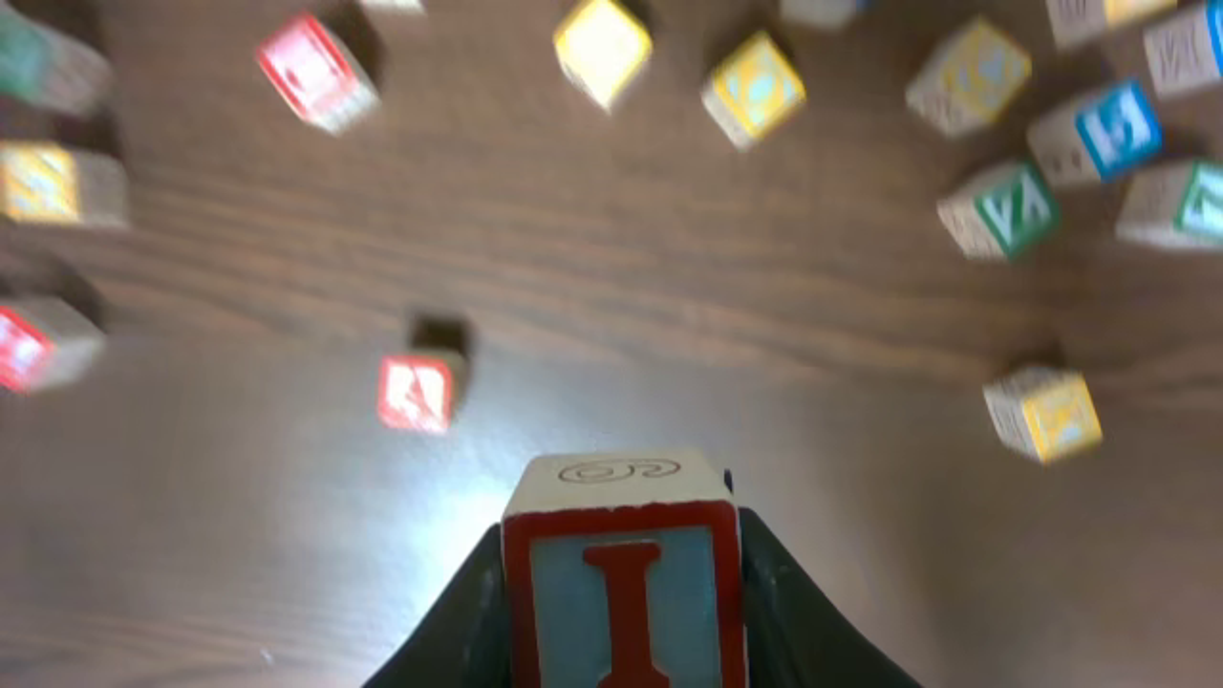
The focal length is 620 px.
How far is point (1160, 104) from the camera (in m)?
0.29
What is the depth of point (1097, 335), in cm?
30.6
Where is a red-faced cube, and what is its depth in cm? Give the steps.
Location: (308, 64)
Opposite edges: (286, 101), (349, 52)
Apparent size = √((349 - 286)² + (101 - 52)²) = 80 px
Actual size ≈ 3.4 cm
Depth = focal length × actual size / apparent size = 620 × 3.4 / 80 = 26.4 cm
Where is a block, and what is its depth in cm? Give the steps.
Location: (753, 96)
Opposite edges: (727, 59), (779, 125)
Apparent size = √((779 - 727)² + (125 - 59)²) = 84 px
Actual size ≈ 3.5 cm
Depth = focal length × actual size / apparent size = 620 × 3.5 / 84 = 25.8 cm
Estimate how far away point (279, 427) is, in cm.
31.1
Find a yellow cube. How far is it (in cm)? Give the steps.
Location: (41, 165)
Opposite edges: (41, 146), (41, 222)
Apparent size = 222 - 146 = 76 px
Actual size ≈ 3.2 cm
Depth = focal length × actual size / apparent size = 620 × 3.2 / 76 = 26.1 cm
